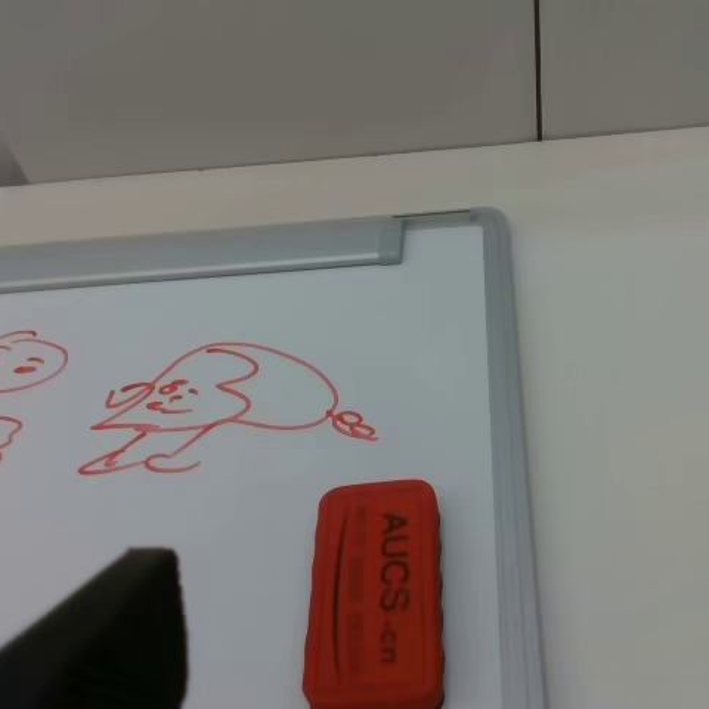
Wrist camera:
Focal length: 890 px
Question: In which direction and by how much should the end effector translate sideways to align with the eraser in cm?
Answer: Roughly 3.2 centimetres to the left.

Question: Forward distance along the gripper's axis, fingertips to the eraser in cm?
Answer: Around 20.9 centimetres forward.

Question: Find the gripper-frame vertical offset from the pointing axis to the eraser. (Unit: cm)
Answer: You need 16.8 centimetres down.

